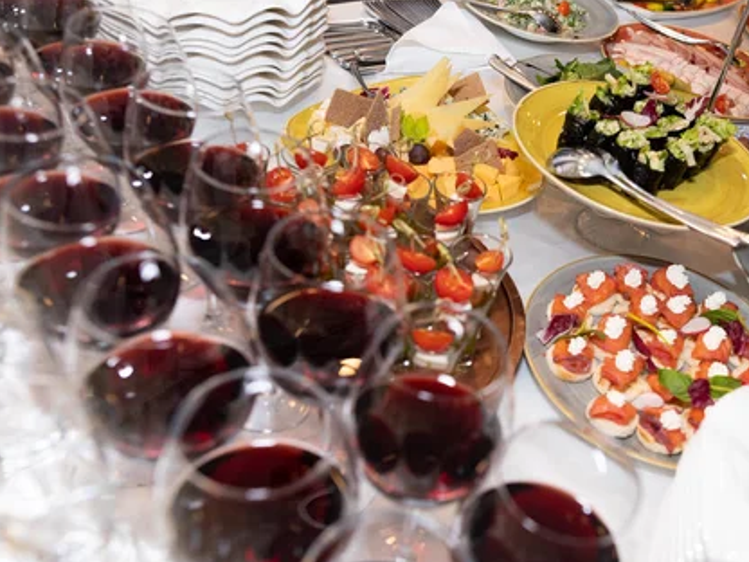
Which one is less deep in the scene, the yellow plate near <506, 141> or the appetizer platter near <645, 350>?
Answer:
the appetizer platter
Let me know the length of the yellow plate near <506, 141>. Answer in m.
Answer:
roughly 0.291 m
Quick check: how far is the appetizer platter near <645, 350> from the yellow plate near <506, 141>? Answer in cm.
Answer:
roughly 35.2 cm
